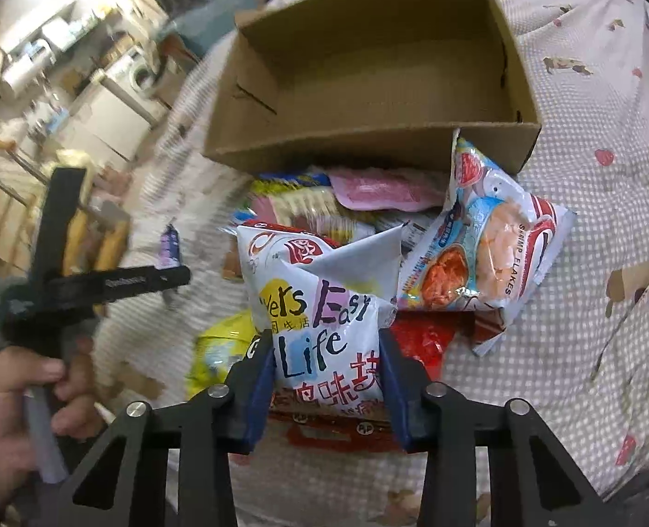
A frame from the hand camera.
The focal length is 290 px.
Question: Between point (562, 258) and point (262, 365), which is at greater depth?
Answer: Point (562, 258) lies farther out.

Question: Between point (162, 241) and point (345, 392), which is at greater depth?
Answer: Point (162, 241) lies farther out.

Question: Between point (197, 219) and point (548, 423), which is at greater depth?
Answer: Point (197, 219) lies farther out.

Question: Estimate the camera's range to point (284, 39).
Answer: I'd say 26.5cm.

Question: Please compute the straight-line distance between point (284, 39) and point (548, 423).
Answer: Best guess: 44.5cm.

